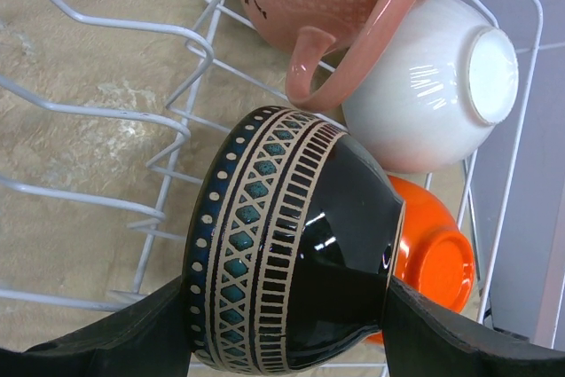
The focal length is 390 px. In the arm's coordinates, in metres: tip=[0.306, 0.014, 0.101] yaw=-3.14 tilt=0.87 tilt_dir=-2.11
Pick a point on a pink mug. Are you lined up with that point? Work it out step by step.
Pink mug: pixel (320, 10)
Going straight down, the gripper lands at: (289, 280)
Error right in the picture ≈ 0.022 m
Error up in the picture ≈ 0.111 m
Picture right, in the arm's axes = (cos(yaw), sin(yaw)) = (cos(-3.14), sin(-3.14)) = (-1.000, -0.002)
Picture up, in the arm's axes = (-sin(yaw), cos(yaw)) = (0.002, -1.000)
Move = error right · picture right + error up · picture up = 0.022 · (-1.000, -0.002) + 0.111 · (0.002, -1.000) = (-0.022, -0.111) m
Target = tip + move = (0.306, 0.014) + (-0.022, -0.111) = (0.284, -0.097) m
Distance to move = √((-0.022)² + (-0.111)²) = 0.113 m
Lined up (within 0.02 m)? 0.113 ≥ 0.02, so no
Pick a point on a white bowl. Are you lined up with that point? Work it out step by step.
White bowl: pixel (433, 98)
Going straight down, the gripper lands at: (289, 280)
Error right in the picture ≈ 0.097 m
Error up in the picture ≈ 0.082 m
Picture right, in the arm's axes = (cos(yaw), sin(yaw)) = (cos(-3.14), sin(-3.14)) = (-1.000, -0.002)
Picture up, in the arm's axes = (-sin(yaw), cos(yaw)) = (0.002, -1.000)
Move = error right · picture right + error up · picture up = 0.097 · (-1.000, -0.002) + 0.082 · (0.002, -1.000) = (-0.097, -0.082) m
Target = tip + move = (0.306, 0.014) + (-0.097, -0.082) = (0.209, -0.068) m
Distance to move = √((-0.097)² + (-0.082)²) = 0.127 m
Lined up (within 0.02 m)? 0.127 ≥ 0.02, so no
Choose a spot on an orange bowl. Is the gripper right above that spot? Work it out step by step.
Orange bowl: pixel (435, 270)
Going straight down, the gripper lands at: (289, 280)
Error right in the picture ≈ 0.098 m
Error up in the picture ≈ -0.010 m (measured in the arm's xy plane; from this camera angle, the point appears above the landing spot)
Picture right, in the arm's axes = (cos(yaw), sin(yaw)) = (cos(-3.14), sin(-3.14)) = (-1.000, -0.002)
Picture up, in the arm's axes = (-sin(yaw), cos(yaw)) = (0.002, -1.000)
Move = error right · picture right + error up · picture up = 0.098 · (-1.000, -0.002) + (-0.010) · (0.002, -1.000) = (-0.098, 0.010) m
Target = tip + move = (0.306, 0.014) + (-0.098, 0.010) = (0.208, 0.024) m
Distance to move = √((-0.098)² + 0.010²) = 0.099 m
Lined up (within 0.02 m)? 0.099 ≥ 0.02, so no
